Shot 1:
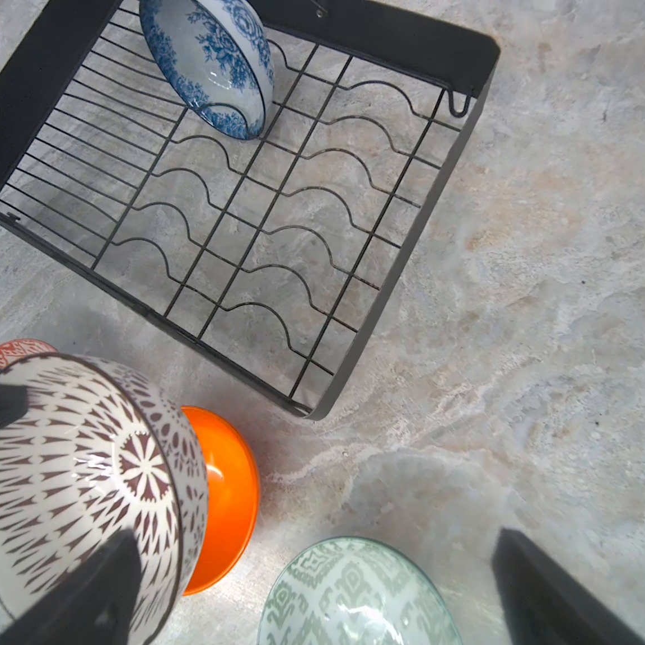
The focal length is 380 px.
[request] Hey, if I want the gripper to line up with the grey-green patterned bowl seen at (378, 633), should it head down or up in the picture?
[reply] Down
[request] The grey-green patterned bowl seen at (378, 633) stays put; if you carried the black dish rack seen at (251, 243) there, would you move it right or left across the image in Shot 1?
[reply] Right
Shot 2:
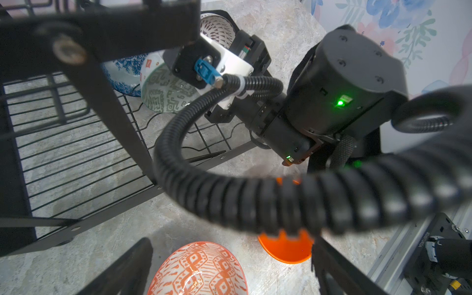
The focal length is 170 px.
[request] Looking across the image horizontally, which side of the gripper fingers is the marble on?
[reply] Left
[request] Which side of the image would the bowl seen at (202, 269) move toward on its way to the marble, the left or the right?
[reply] Left
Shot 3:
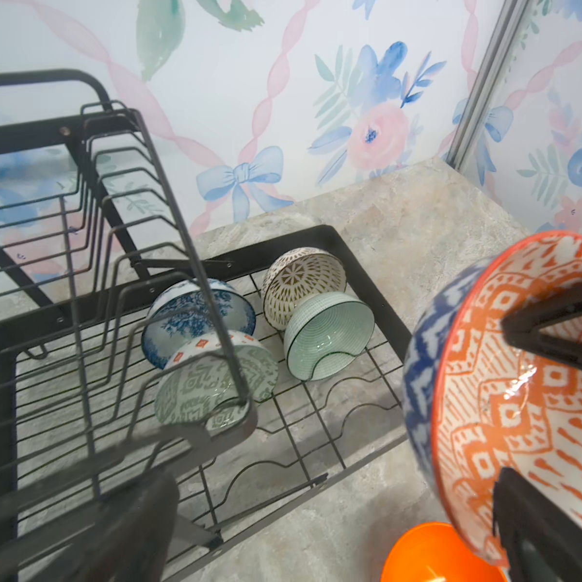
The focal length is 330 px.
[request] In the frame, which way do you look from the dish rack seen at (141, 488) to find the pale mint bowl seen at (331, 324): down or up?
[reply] Up
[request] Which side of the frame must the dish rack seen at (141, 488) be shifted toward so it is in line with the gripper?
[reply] Right
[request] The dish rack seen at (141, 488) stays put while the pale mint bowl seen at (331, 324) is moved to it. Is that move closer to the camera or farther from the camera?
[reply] Closer
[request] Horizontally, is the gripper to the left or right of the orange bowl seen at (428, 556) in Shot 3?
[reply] Left
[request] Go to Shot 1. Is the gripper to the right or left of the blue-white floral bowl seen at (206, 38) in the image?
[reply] Right
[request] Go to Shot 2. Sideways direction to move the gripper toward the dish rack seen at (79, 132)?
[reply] Left
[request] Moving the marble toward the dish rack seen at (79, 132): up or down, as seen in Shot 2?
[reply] Up
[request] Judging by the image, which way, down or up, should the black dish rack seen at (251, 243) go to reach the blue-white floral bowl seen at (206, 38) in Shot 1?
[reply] Up
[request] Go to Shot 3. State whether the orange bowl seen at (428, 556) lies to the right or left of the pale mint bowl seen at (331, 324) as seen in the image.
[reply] Right
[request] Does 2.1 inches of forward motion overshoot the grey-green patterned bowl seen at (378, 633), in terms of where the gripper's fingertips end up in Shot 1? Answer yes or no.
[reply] No
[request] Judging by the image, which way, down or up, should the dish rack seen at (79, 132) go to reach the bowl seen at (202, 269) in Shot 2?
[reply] Down
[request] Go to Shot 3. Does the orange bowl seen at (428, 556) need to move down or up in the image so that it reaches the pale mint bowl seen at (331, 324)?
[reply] Up
